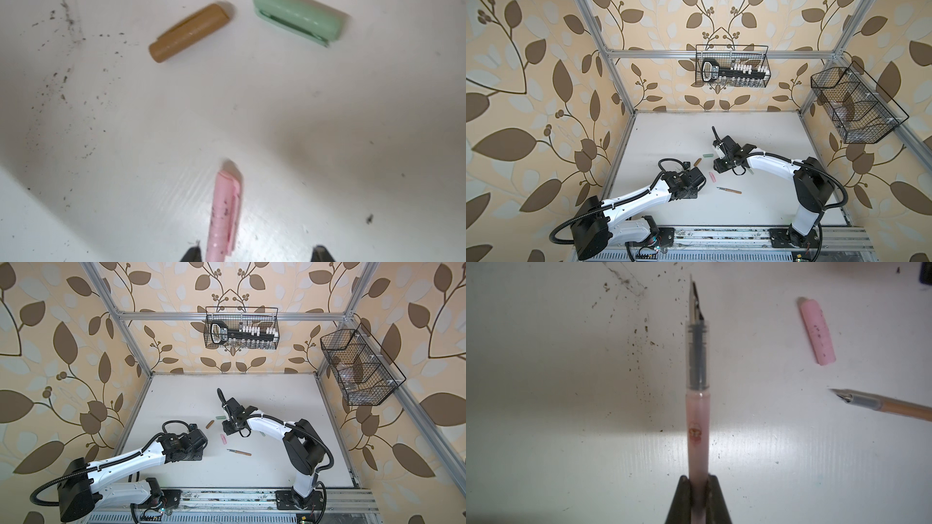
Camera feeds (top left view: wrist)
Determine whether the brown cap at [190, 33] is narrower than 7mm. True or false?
False.
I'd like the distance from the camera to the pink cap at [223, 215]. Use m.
0.164
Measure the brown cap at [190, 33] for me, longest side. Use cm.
6.4
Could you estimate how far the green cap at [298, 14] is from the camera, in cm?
14.4
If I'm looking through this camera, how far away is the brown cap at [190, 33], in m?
0.159
